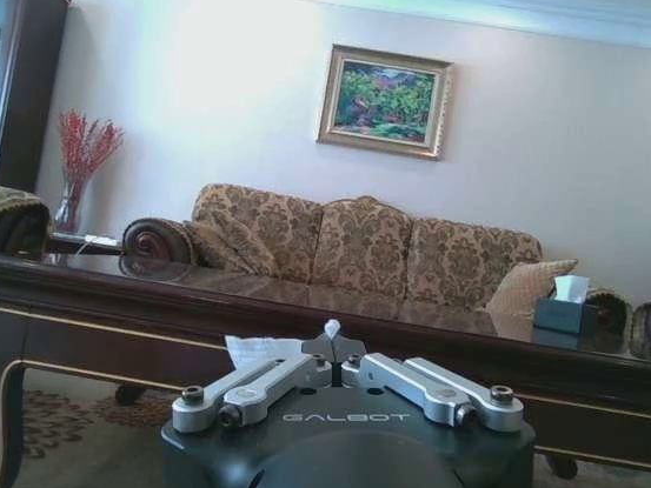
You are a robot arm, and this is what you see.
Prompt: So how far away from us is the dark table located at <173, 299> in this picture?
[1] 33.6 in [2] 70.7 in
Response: 1

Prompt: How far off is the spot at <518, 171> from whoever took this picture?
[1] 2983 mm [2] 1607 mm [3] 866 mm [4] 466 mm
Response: 1

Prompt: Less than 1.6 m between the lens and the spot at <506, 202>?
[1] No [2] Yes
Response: 1

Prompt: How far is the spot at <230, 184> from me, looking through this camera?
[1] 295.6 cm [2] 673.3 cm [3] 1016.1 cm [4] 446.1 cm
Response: 1

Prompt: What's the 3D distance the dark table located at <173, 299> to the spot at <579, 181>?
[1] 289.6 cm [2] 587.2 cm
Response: 1

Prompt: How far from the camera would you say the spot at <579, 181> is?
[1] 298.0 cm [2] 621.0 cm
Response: 1

